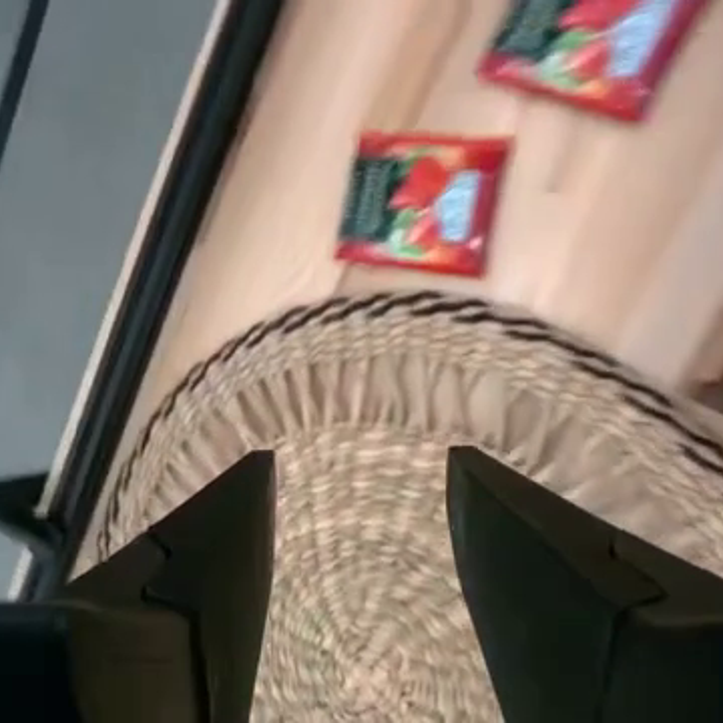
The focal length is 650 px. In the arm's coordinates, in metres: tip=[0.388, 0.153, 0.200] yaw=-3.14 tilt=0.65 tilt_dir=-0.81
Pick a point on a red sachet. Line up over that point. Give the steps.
Red sachet: pixel (424, 177)
Where the gripper would land: (539, 454)
Offset right in the picture ≈ -0.045 m
Offset up in the picture ≈ 0.129 m
Picture right, in the arm's axes = (cos(yaw), sin(yaw)) = (cos(-3.14), sin(-3.14)) = (-1.000, -0.002)
Picture up, in the arm's axes = (-sin(yaw), cos(yaw)) = (0.002, -1.000)
Move = offset right · picture right + offset up · picture up = -0.045 · (-1.000, -0.002) + 0.129 · (0.002, -1.000) = (0.045, -0.129) m
New position = tip + move = (0.388, 0.153) + (0.045, -0.129) = (0.433, 0.024) m
Length of the move = √(0.045² + (-0.129)²) = 0.137 m
Lined up before moving (within 0.02 m)? 0.137 ≥ 0.02, so no
